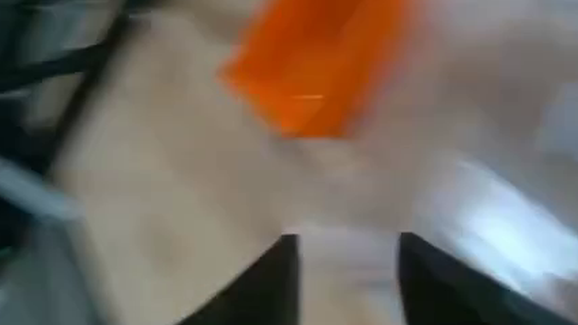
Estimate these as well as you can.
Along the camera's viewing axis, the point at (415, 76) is 36.1 cm out.
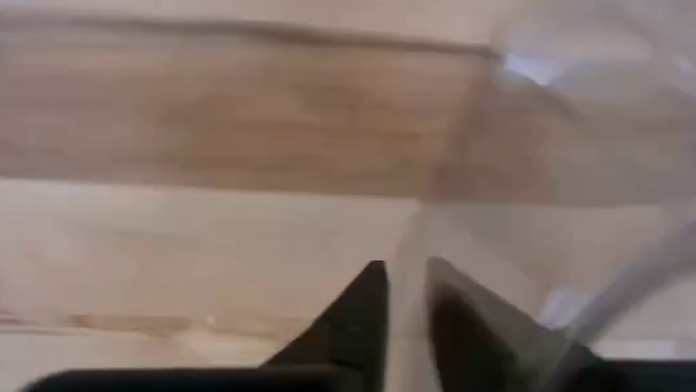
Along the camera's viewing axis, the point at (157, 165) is 10.8 cm out.
